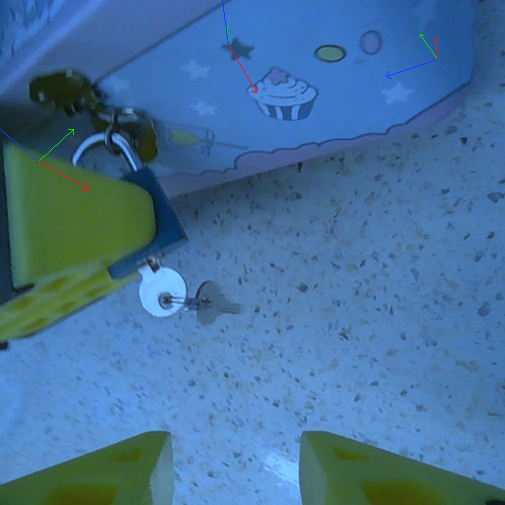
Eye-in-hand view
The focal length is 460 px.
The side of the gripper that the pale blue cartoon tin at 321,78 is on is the right.
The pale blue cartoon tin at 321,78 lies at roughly 108 mm from the camera.
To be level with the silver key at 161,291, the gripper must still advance 49 mm.
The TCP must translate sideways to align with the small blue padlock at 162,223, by 20 mm to the left.
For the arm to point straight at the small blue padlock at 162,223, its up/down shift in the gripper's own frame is 30 mm up.
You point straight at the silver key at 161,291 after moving 21 mm to the left and 12 mm up.
